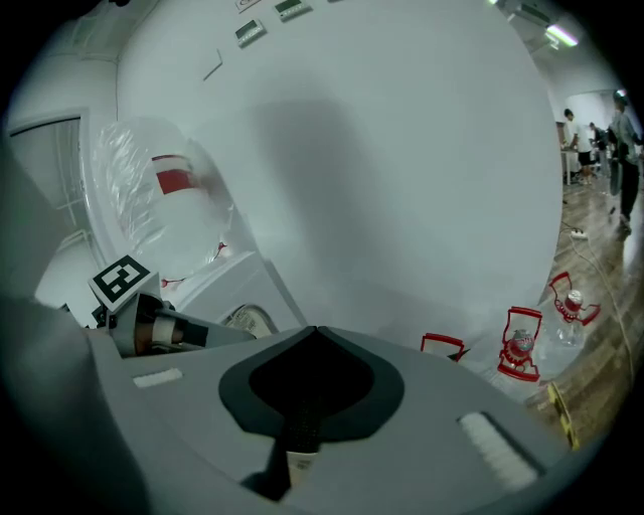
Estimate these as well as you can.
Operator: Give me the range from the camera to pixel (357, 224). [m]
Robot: 0.346 metres
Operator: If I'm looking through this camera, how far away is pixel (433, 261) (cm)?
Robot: 33.9 centimetres
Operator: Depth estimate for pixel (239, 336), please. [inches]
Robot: 5.2 inches
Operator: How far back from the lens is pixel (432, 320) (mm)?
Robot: 426 millimetres
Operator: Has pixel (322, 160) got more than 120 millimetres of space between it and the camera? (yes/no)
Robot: yes
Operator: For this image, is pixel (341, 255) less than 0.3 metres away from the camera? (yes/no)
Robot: no
